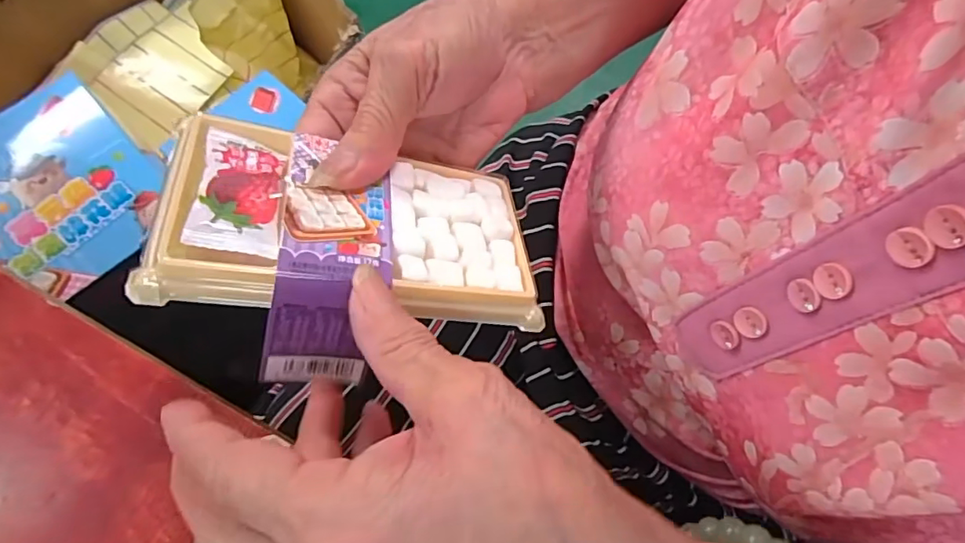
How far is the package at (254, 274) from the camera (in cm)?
20.3
